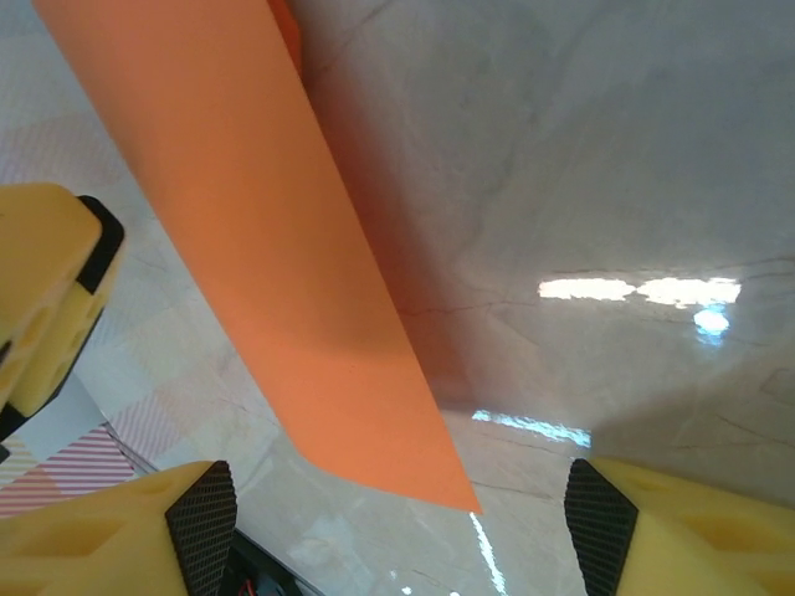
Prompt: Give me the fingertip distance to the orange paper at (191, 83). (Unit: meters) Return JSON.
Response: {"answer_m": 0.101}

